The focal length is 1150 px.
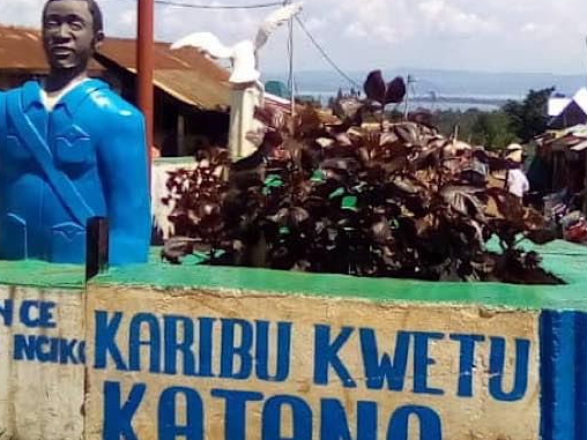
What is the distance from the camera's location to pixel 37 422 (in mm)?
5068

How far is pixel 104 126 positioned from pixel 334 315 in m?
2.61

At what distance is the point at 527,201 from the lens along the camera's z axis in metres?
4.23

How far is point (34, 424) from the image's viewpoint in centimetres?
507

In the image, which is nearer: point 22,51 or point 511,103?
point 22,51

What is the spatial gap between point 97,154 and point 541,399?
2964 mm

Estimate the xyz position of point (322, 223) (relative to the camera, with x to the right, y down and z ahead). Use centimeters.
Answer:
(9, 1, 352)

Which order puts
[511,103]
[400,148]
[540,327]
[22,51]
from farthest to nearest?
[511,103] > [22,51] > [400,148] > [540,327]

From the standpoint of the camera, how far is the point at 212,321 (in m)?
2.98

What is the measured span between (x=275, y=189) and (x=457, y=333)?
941 millimetres

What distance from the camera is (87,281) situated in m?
3.08

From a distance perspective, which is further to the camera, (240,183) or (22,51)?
(22,51)

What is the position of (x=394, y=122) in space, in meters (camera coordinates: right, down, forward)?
(0.32, -0.31, 3.67)

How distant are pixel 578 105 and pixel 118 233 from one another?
19.8m

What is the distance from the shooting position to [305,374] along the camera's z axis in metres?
2.95

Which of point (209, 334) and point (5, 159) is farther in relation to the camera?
point (5, 159)

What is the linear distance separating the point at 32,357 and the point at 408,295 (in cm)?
254

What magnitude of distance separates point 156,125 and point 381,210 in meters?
20.0

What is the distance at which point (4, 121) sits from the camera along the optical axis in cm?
534

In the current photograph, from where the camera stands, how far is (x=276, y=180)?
3.64 m

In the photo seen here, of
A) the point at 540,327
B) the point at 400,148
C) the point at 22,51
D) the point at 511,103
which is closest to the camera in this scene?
the point at 540,327

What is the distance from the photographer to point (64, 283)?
4.96 metres

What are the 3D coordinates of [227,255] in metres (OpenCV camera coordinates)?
(-0.21, 0.11, 3.67)
